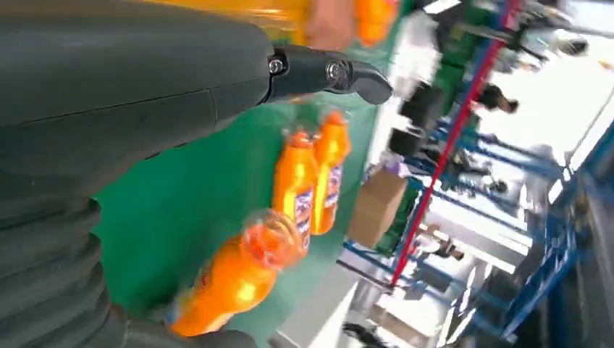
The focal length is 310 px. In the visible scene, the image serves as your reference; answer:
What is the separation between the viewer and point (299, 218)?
57.9 centimetres

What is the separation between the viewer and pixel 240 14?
0.350 meters
